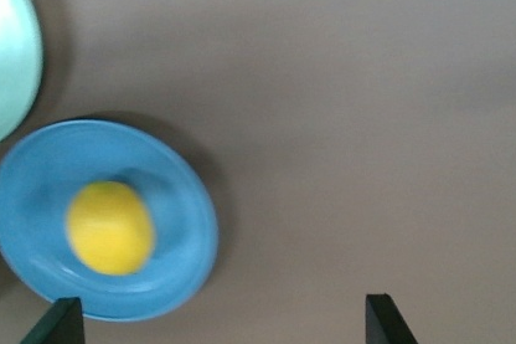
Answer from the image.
> Suppose a robot drags the yellow lemon a little to the left. Relative to the image, is that away from the centre or toward the centre?
away from the centre
> To get rid of the yellow lemon with a single half-width crop, which side should I cut away, right or left?
left
